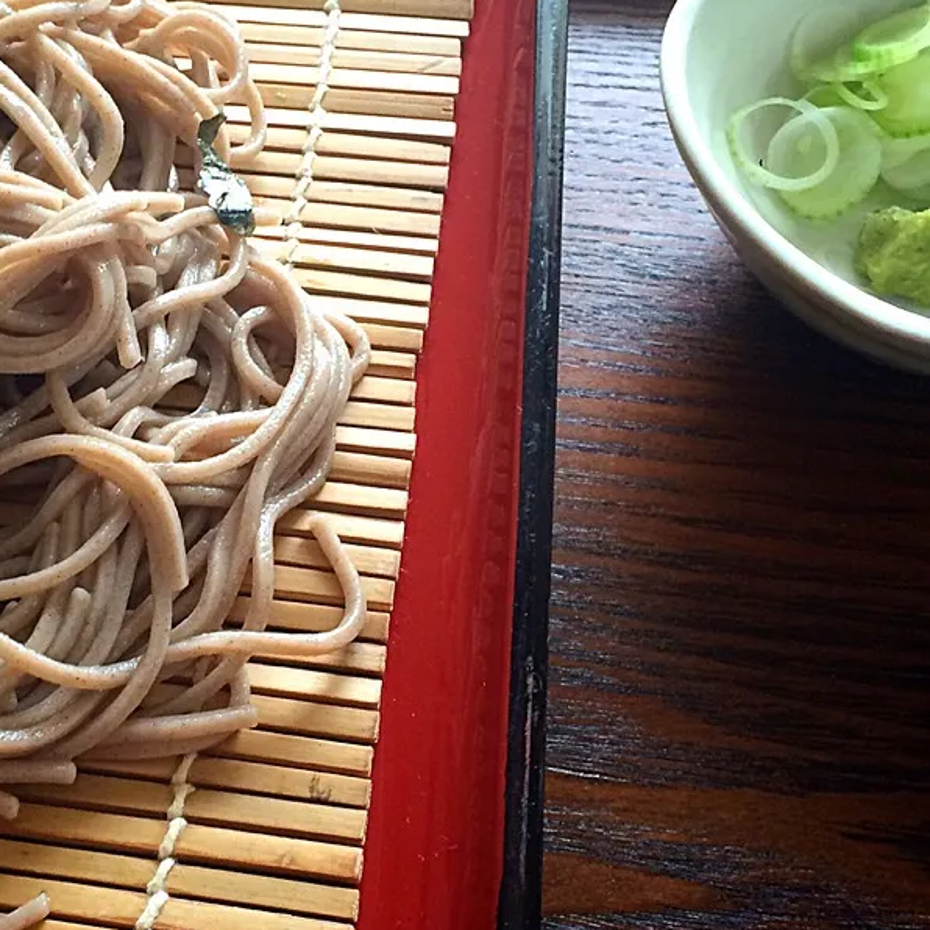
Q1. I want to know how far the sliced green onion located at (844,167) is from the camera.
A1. 38.0 cm.

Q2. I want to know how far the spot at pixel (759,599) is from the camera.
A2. 36.6 cm.

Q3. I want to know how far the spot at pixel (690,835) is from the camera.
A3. 34.5 cm.

